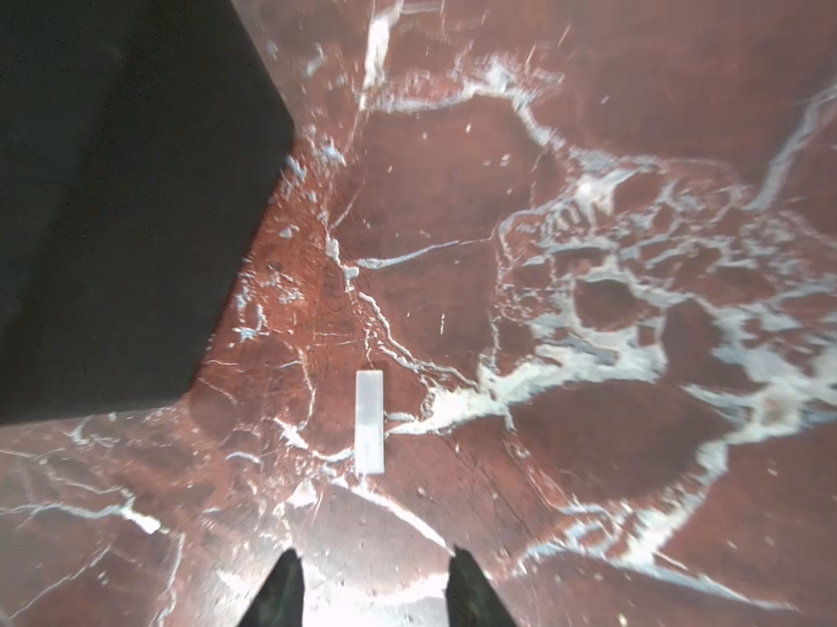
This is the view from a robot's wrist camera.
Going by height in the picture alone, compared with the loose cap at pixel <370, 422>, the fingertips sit lower.
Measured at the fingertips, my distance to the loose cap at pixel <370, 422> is 8 centimeters.
